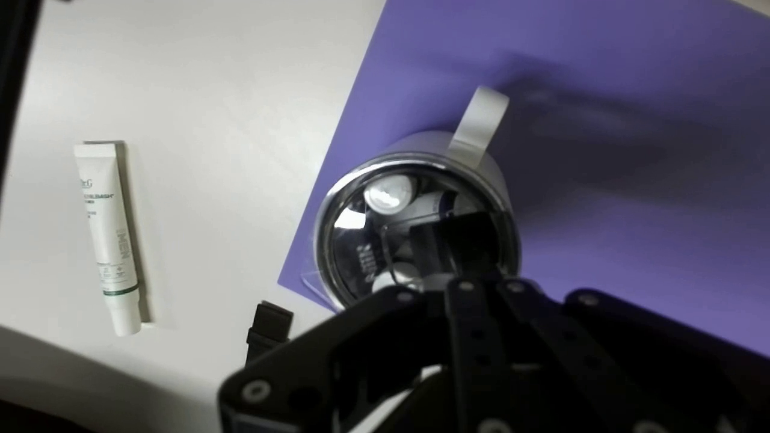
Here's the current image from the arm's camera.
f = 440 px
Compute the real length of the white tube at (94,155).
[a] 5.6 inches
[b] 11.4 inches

[a] 5.6 inches

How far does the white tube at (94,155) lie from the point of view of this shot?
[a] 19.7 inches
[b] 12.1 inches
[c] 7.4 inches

[b] 12.1 inches

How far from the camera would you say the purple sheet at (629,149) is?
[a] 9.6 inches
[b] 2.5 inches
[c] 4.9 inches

[a] 9.6 inches

